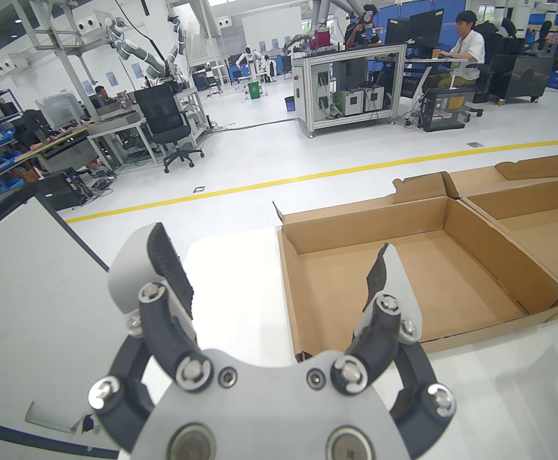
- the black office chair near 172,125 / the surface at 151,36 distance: 2.13m
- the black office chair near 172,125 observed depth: 2.78m
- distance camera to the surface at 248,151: 2.85m
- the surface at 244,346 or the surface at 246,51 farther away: the surface at 246,51
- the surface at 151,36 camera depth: 3.32m
